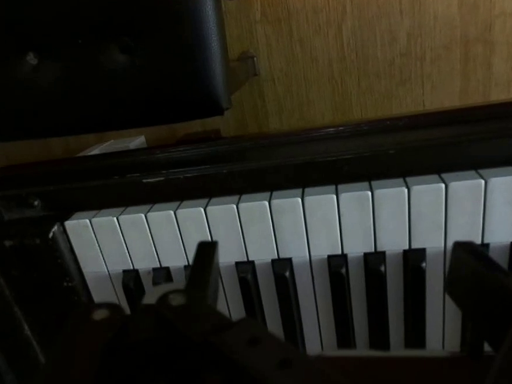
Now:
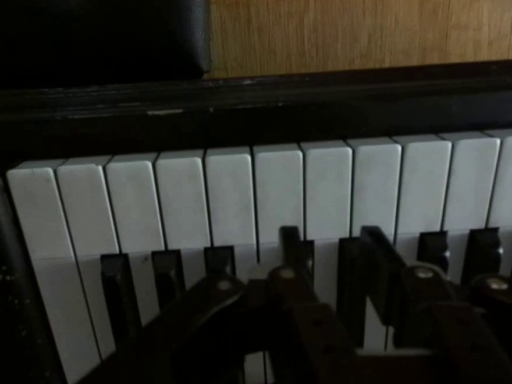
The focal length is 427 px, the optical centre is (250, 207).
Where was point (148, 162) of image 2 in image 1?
[142, 214]
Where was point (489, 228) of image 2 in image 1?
[378, 252]
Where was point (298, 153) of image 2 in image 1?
[233, 206]
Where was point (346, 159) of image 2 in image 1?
[265, 209]
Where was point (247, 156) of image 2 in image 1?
[201, 209]
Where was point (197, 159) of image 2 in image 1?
[171, 211]
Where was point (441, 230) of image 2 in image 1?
[342, 253]
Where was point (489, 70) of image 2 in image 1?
[392, 128]
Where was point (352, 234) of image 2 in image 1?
[279, 256]
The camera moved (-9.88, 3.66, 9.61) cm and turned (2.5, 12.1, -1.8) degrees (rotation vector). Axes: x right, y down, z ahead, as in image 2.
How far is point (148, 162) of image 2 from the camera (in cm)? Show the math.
Same point in image 1: (142, 214)
Lens distortion: small
With the camera's turn undone = (142, 214) rotated by (-2.5, -12.1, 1.8) degrees = (38, 229)
Shift in x = 38 - 148 = -110 px
Pixels from centre = 38 - 250 = -212 px
Depth = (focal length · move right - pixels from centre · move ahead) / shift = (427 · (-9.88) - (-212) · 9.61) / (-110) = (-4218.76 - (-2037.32)) / (-110) = -2181.44 / (-110) = 19.8 cm
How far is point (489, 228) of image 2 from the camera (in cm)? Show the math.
Same point in image 1: (378, 252)
Lens distortion: small
With the camera's turn undone = (378, 252) rotated by (-2.5, -12.1, 1.8) degrees = (283, 271)
Shift in x = 283 - 489 = -206 px
Pixels from centre = 283 - 250 = 33 px
Depth = (focal length · move right - pixels from centre · move ahead) / shift = (427 · (-9.88) - 33 · 9.61) / (-206) = (-4218.76 - 317.13) / (-206) = -4535.89 / (-206) = 22.0 cm
